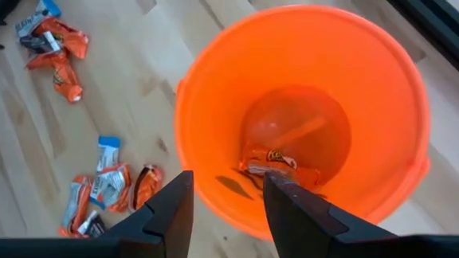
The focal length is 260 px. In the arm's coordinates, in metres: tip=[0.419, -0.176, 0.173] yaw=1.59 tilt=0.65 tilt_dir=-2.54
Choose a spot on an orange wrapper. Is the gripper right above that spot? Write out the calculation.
Orange wrapper: at (67, 35)
Spot straight below the gripper: (285, 186)
Gap right in the picture: about -0.281 m
Gap up in the picture: about 0.208 m
Picture right, in the arm's axes = (cos(yaw), sin(yaw)) = (cos(1.59), sin(1.59)) = (-0.019, 1.000)
Picture up, in the arm's axes = (-sin(yaw), cos(yaw)) = (-1.000, -0.019)
Move = gap right * picture right + gap up * picture up = -0.281 * (-0.019, 1.000) + 0.208 * (-1.000, -0.019) = (-0.203, -0.285) m
Goal = tip + move = (0.419, -0.176) + (-0.203, -0.285) = (0.216, -0.461) m
Distance to move = sqrt((-0.203)^2 + (-0.285)^2) = 0.350 m
Lined up (within 0.02 m)? 0.350 >= 0.02, so no
